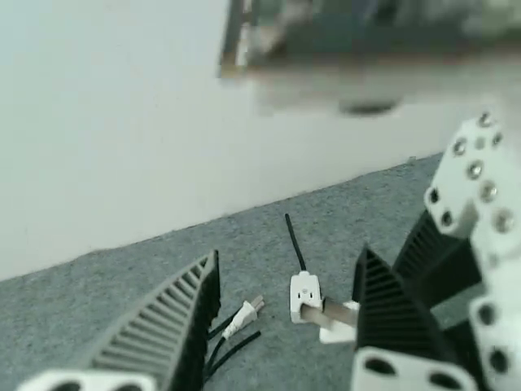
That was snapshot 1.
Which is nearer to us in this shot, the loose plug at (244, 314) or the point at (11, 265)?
Between the loose plug at (244, 314) and the point at (11, 265), the one closer to the camera is the loose plug at (244, 314).
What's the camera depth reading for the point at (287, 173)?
The point at (287, 173) is at a depth of 53.6 centimetres.
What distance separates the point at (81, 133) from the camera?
From the lens, the point at (81, 133) is about 42.3 centimetres away.
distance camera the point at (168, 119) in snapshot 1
From the look of it, the point at (168, 119) in snapshot 1 is 44.6 centimetres from the camera.
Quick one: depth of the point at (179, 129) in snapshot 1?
The camera sees the point at (179, 129) in snapshot 1 at a depth of 45.6 centimetres.
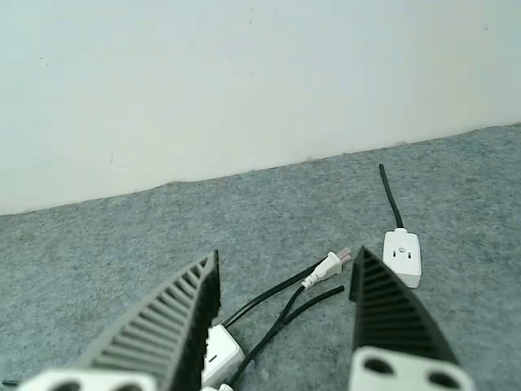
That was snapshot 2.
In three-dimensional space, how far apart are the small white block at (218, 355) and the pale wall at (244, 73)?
The 3D distance between the small white block at (218, 355) and the pale wall at (244, 73) comes to 29.5 centimetres.
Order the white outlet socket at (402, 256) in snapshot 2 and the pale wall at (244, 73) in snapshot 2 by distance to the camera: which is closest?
Of the white outlet socket at (402, 256) in snapshot 2 and the pale wall at (244, 73) in snapshot 2, the one in front from the camera's view is the white outlet socket.
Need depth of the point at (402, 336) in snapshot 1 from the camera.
The distance from the camera to the point at (402, 336) in snapshot 1 is 8.5 centimetres.
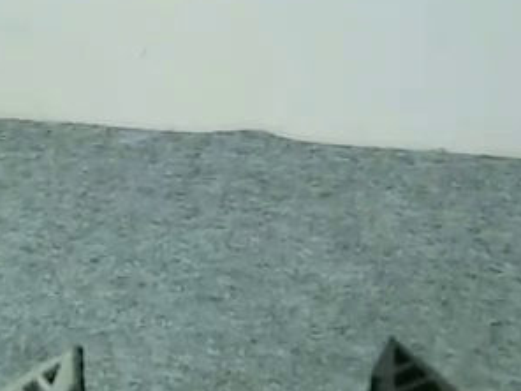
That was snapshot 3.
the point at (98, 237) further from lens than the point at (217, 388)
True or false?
true
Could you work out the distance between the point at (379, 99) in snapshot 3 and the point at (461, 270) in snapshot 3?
A string stretched from the point at (379, 99) in snapshot 3 to the point at (461, 270) in snapshot 3 would measure 12.2 centimetres.
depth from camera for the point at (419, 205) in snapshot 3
The estimated depth of the point at (419, 205) in snapshot 3 from the camera is 42.5 centimetres.
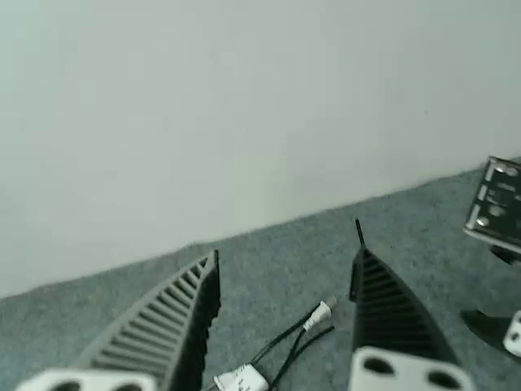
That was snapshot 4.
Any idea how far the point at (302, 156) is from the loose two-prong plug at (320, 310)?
distance from the point at (302, 156) to the loose two-prong plug at (320, 310) is roughly 22.2 centimetres
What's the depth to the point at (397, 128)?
The distance between the camera and the point at (397, 128) comes out to 54.5 centimetres.
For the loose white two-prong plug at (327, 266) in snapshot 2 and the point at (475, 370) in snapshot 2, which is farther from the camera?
Between the loose white two-prong plug at (327, 266) in snapshot 2 and the point at (475, 370) in snapshot 2, the object deeper in the scene is the loose white two-prong plug at (327, 266) in snapshot 2.
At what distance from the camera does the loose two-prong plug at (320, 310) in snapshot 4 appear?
The z-distance from the camera to the loose two-prong plug at (320, 310) in snapshot 4 is 44.4 centimetres.
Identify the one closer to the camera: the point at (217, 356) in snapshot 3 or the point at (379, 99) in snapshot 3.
From the camera's viewpoint, the closer of the point at (217, 356) in snapshot 3 and the point at (379, 99) in snapshot 3 is the point at (217, 356) in snapshot 3.
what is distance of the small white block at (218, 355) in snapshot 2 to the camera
The small white block at (218, 355) in snapshot 2 appears at a camera distance of 26.3 centimetres.
